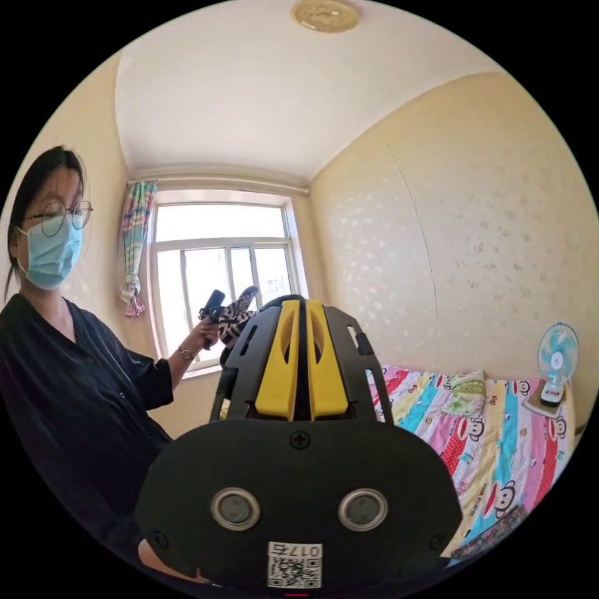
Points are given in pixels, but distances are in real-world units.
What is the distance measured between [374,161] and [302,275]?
145.1 cm

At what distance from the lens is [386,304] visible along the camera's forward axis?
4.855 ft

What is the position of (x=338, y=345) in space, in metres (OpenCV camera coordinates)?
(0.019, 0.020, 0.082)

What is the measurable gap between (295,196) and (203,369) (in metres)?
2.278

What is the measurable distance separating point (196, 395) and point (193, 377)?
0.174m

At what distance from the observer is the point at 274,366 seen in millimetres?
73

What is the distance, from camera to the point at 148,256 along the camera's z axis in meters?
1.250

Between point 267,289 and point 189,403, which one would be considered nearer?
point 189,403

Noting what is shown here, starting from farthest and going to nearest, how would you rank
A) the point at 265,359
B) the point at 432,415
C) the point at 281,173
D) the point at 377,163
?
the point at 281,173 > the point at 377,163 > the point at 432,415 > the point at 265,359

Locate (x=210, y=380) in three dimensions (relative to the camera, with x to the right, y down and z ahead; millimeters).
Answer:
(-806, 690, 1389)

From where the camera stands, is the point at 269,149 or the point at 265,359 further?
the point at 269,149

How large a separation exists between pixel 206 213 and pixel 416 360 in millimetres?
2615

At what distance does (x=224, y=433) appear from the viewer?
0.145ft

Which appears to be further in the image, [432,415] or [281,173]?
[281,173]

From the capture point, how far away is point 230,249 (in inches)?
69.83

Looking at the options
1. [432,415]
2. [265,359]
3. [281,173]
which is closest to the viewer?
[265,359]

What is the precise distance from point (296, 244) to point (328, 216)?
526 millimetres

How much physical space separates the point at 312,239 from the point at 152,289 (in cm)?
188.1

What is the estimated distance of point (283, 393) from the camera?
6.3cm

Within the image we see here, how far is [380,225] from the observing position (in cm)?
140.0

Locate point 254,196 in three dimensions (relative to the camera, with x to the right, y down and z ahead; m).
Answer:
(-0.528, -1.297, 1.824)

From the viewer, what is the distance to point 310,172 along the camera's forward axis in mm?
1909

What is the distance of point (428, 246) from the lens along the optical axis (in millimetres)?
1074
